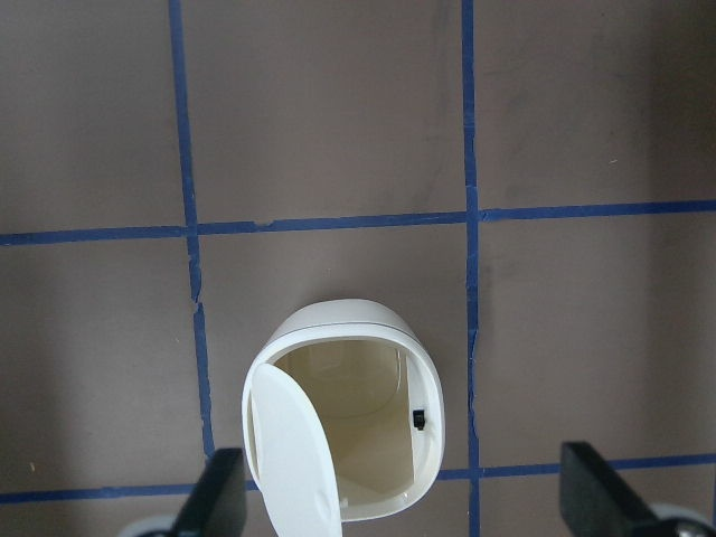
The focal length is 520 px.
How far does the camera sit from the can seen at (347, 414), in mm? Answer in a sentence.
The range from the camera to the can seen at (347, 414) is 463 millimetres.
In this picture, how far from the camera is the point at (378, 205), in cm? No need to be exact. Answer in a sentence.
The point at (378, 205) lies at roughly 45 centimetres from the camera.
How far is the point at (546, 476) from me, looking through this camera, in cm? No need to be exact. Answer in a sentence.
The point at (546, 476) lies at roughly 49 centimetres from the camera.
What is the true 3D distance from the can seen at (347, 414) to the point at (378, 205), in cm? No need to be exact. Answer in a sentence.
The Euclidean distance from the can seen at (347, 414) to the point at (378, 205) measures 19 centimetres.
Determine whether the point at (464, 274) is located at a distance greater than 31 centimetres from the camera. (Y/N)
Y
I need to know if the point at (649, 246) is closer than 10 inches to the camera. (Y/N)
N
